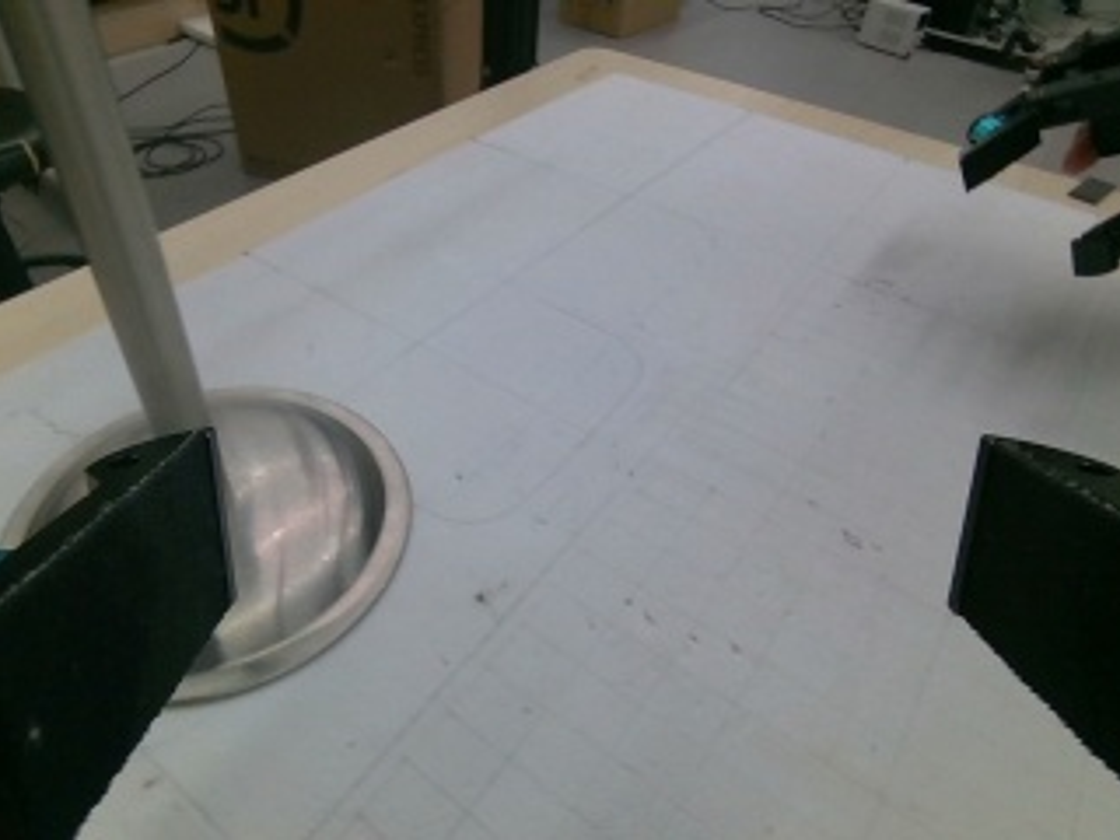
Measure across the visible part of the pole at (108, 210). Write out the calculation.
Physical span ≈ 1.8 cm
Opposite edges: (76, 222), (145, 197)
Apparent span = sqrt((145 - 76)^2 + (222 - 197)^2) = 73 px
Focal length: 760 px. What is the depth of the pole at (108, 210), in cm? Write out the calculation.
Distance = focal length * physical span / apparent span = 760 * 1.8 / 73 = 18.7 cm
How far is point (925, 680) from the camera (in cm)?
25.1
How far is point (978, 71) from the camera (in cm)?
281.2
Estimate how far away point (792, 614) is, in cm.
26.8
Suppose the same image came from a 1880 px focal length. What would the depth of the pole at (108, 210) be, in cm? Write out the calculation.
Distance = focal length * physical span / apparent span = 1880 * 1.8 / 73 = 46.4 cm
